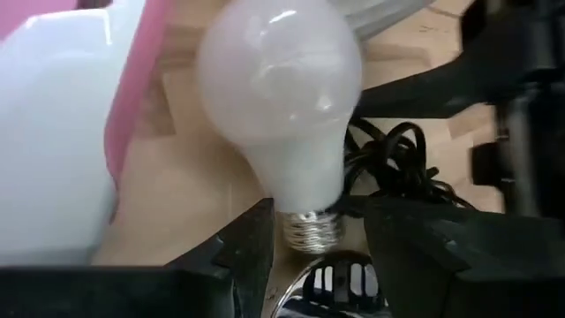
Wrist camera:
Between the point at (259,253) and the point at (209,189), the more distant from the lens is the point at (209,189).
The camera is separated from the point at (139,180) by 8.9 cm.
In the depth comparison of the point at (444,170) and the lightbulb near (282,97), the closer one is the lightbulb near (282,97).
